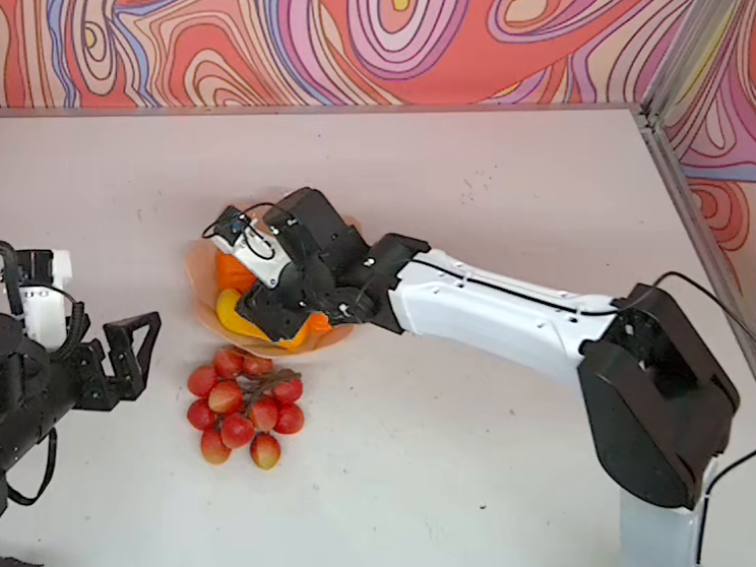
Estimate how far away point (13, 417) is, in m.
0.564
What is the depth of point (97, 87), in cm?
124.2
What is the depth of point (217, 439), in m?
0.845
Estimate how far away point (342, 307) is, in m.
0.672
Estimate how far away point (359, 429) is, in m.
0.897
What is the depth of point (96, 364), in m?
0.613
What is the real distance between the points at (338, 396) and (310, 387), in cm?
3.7
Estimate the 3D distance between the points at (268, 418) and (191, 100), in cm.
60.2
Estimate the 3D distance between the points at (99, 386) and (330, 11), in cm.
72.0
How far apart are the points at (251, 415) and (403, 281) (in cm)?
31.1
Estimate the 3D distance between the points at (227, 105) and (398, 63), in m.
0.297
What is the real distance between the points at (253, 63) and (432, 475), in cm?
67.6
